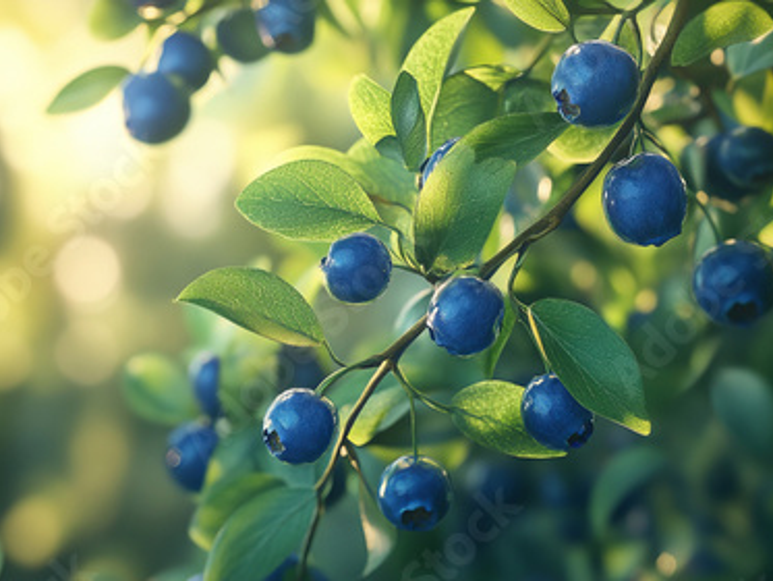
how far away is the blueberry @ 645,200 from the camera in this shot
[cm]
21.0cm
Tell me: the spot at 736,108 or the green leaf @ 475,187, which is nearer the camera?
the green leaf @ 475,187
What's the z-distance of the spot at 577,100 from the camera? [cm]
20.5cm
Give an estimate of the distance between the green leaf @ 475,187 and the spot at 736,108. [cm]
9.7cm
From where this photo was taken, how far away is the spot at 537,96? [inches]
9.5in
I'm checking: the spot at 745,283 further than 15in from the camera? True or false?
false
